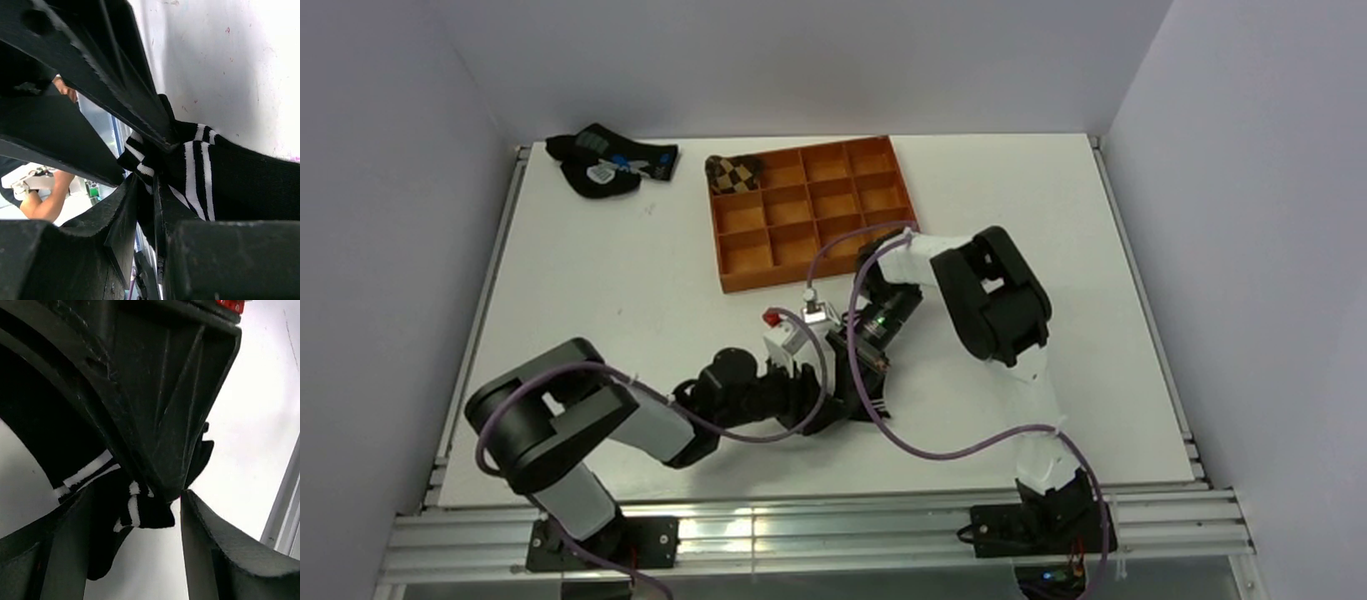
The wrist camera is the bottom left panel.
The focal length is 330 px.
Q1. Find the depth of pixel 158,300. Reply in plain English.
A1. Around 100 millimetres.

Q2. How far is pixel 112,420 beyond pixel 216,520 as seen from the camera? Reply in plain English.
A2. About 21 millimetres further away.

Q3. pixel 275,429 further than 670 millimetres from cam
Write 1 for yes and 0 for no.
A3. 0

Q4. The cuff at pixel 134,509 closer than 60 millimetres to the lens? Write 1 for yes and 0 for no.
A4. 0

Q5. Determine the distance from pixel 112,420 to the cuff at pixel 134,509. Reply in plain English.
A5. 41 millimetres or so.

Q6. Work out how far pixel 157,341 is from pixel 216,520. Reply in plain English.
A6. About 64 millimetres.

Q7. Measure the straight-line distance from pixel 240,423 to pixel 275,429. Reply in plain English.
A7. They're about 49 millimetres apart.

Q8. Looking at this photo, what's the depth of pixel 240,423? Reply in plain English.
A8. The depth is 265 millimetres.

